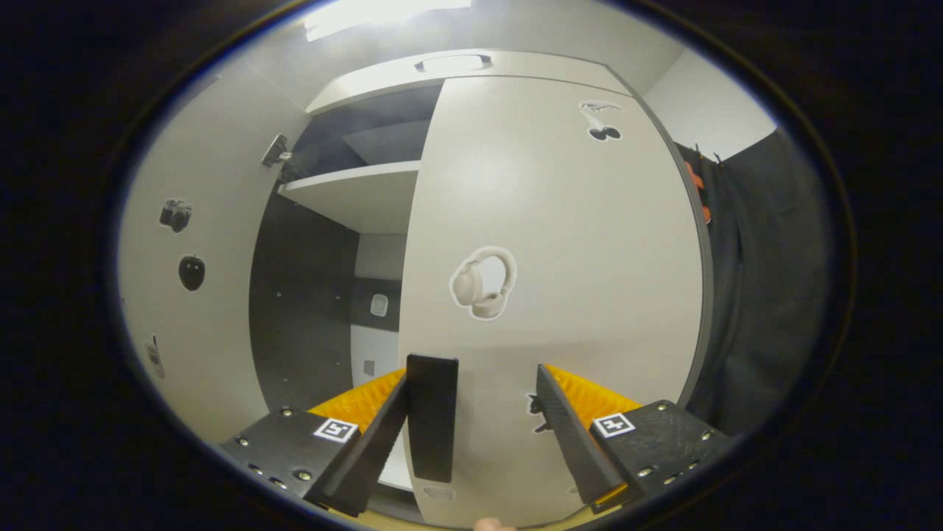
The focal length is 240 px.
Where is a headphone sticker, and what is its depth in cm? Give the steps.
Position in the image: (476, 296)
Endpoints: (460, 262), (508, 297)
Apparent size = √((508 - 460)² + (297 - 262)²) = 59 px
Actual size ≈ 4.2 cm
Distance = focal length × actual size / apparent size = 240 × 4.2 / 59 = 17.1 cm
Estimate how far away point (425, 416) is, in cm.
12.1
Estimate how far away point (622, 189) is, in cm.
16.1
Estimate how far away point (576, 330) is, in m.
0.151
